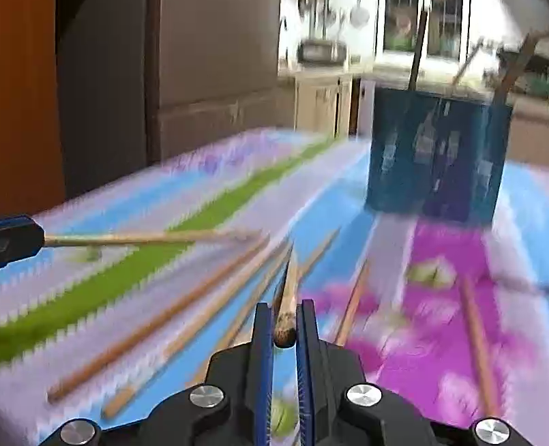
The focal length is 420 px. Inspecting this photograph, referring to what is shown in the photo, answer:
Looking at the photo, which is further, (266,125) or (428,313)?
(266,125)

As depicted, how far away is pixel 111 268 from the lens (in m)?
0.318

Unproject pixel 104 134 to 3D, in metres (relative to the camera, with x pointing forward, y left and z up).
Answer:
(0.947, 0.415, 0.211)

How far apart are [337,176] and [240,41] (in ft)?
2.159

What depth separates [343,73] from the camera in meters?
2.443

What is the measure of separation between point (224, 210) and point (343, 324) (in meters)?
0.217

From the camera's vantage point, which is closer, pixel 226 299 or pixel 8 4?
pixel 226 299

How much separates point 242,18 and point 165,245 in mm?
868

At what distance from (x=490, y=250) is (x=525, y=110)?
4.319 feet

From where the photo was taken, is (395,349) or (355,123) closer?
(395,349)

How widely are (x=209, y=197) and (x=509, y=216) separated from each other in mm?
354

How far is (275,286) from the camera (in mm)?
302

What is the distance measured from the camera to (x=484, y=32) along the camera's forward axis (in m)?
2.819

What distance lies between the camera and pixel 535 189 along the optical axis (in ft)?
1.796

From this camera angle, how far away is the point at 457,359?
22.6cm

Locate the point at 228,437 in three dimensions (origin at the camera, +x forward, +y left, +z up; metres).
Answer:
(0.075, 0.009, -0.043)

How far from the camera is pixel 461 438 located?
0.235 ft

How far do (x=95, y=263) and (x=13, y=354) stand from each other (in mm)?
122

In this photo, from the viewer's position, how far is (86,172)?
1.019 meters

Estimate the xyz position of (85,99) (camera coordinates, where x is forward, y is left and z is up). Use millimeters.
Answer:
(941, 473, 302)

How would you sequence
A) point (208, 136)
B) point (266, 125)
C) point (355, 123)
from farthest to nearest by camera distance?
point (355, 123), point (266, 125), point (208, 136)

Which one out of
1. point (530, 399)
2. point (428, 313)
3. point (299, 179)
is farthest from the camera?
point (299, 179)

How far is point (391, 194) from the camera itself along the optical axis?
43.6cm
